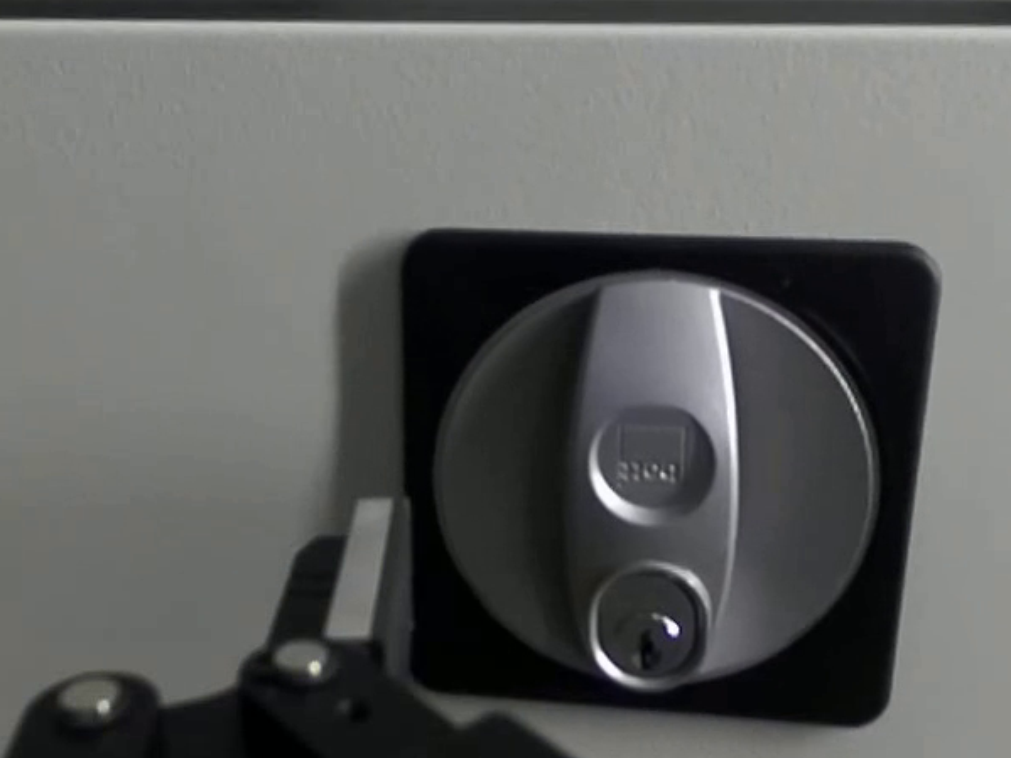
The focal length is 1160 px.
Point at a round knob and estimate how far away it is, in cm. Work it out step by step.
Position in the image: (659, 468)
Edge pixels: (459, 379), (853, 576)
Size in pixels = sqrt((853 - 459)^2 + (576 - 379)^2) = 441 px
Real size: about 7.8 cm
Distance from the camera = focal length * real size / size in pixels = 1160 * 7.8 / 441 = 20.5 cm
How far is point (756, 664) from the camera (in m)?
0.213
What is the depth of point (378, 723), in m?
0.104
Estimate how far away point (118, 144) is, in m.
0.218
